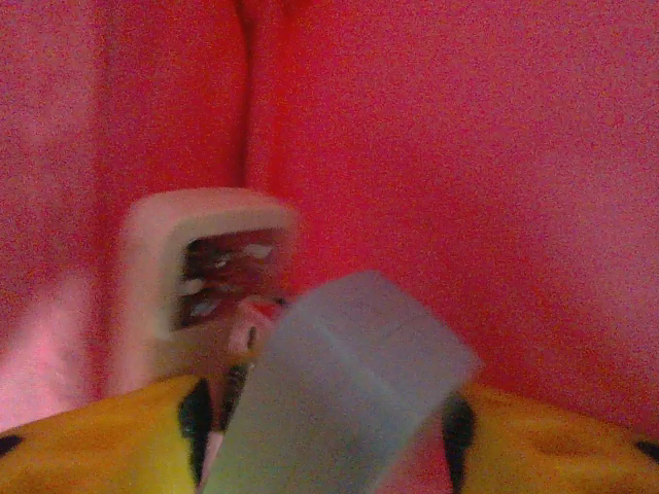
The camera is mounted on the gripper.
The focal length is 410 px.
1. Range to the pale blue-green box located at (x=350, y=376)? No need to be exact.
Approximately 3 in.
